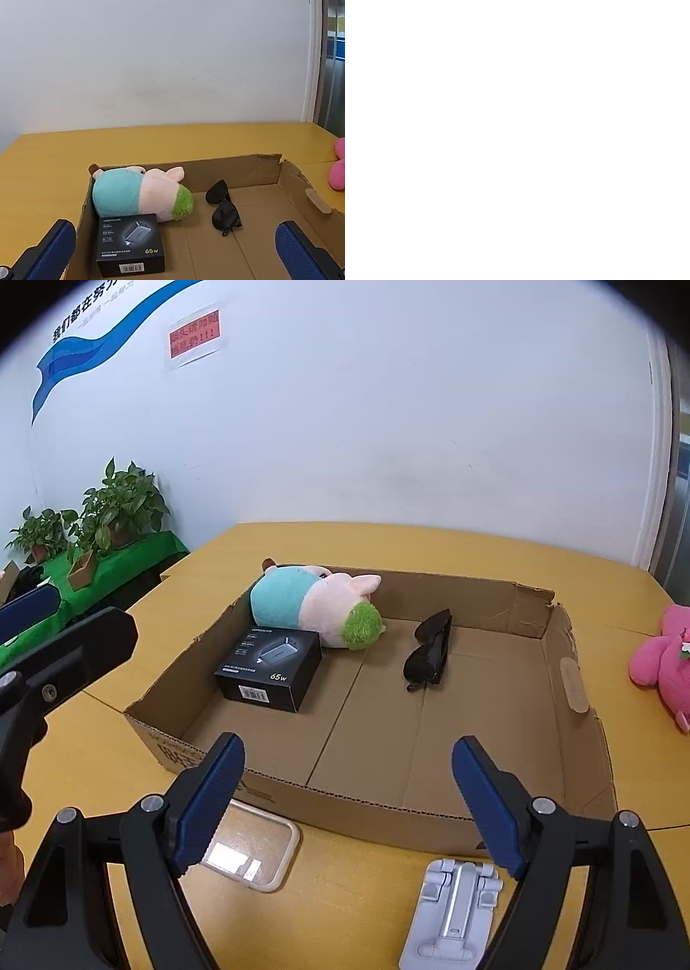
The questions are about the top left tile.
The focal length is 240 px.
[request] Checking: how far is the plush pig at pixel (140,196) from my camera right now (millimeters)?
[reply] ~400 millimeters
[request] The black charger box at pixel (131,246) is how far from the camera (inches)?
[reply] ~12.8 inches
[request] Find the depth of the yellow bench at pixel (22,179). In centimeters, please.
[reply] ~57.8 centimeters
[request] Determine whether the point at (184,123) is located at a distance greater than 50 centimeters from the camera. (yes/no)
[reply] yes
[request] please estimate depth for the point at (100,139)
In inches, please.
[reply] ~33.1 inches
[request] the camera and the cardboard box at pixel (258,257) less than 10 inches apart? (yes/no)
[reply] no
